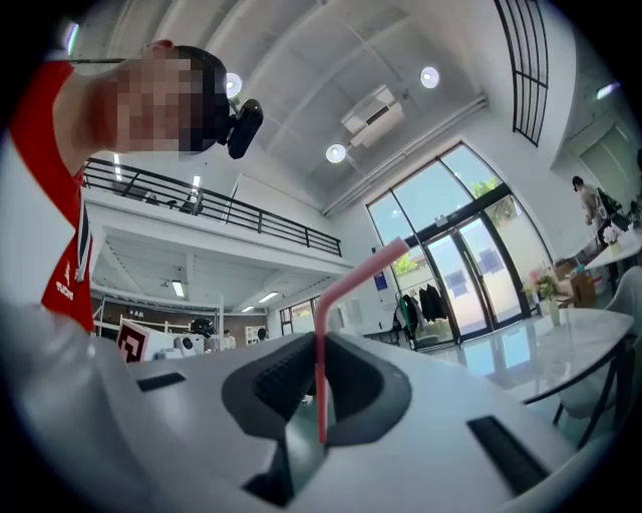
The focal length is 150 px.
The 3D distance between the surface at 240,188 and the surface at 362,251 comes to 3.6 metres.
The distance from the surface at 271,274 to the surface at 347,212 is 3.0 metres.
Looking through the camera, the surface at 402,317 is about 2.8 metres away.
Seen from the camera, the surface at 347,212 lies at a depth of 4.8 metres.
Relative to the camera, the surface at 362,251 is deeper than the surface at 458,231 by 1.4 metres.
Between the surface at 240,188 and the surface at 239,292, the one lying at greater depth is the surface at 239,292.
